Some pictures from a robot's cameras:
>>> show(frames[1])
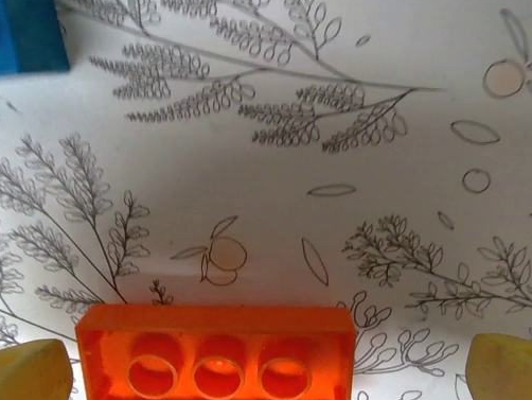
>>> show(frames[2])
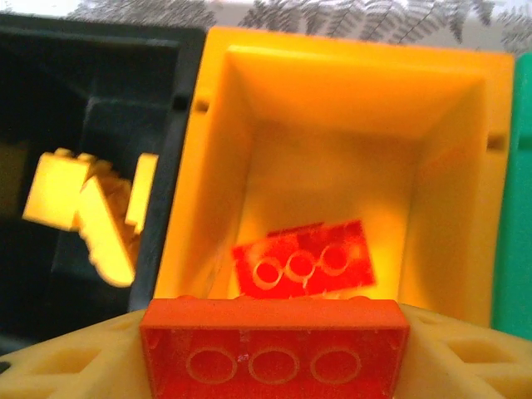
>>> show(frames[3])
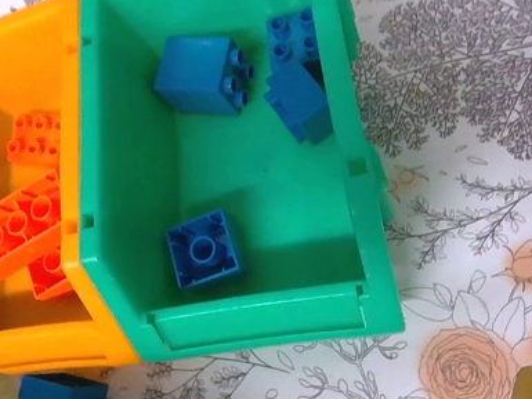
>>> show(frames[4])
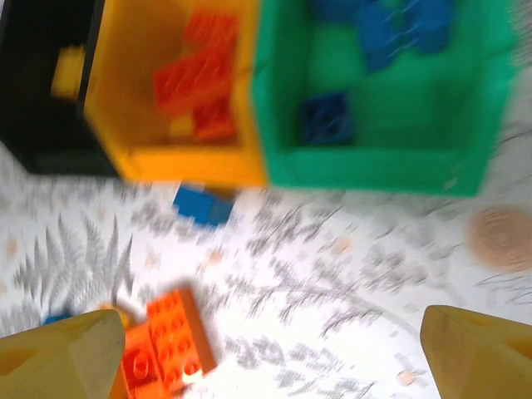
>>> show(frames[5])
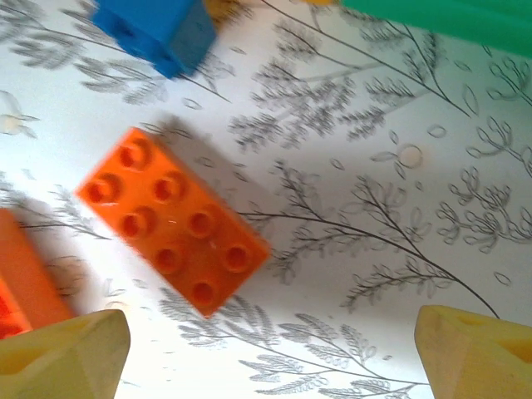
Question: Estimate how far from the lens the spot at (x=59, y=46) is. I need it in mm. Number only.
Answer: 128

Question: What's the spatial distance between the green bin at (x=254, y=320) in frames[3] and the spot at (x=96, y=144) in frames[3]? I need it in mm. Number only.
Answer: 102

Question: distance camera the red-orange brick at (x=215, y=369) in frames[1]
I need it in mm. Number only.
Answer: 104

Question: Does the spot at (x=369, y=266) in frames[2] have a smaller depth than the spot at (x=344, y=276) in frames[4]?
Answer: yep

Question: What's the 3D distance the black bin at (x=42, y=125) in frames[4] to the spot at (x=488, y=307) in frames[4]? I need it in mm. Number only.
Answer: 383

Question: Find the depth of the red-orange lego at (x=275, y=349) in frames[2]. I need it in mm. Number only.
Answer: 71

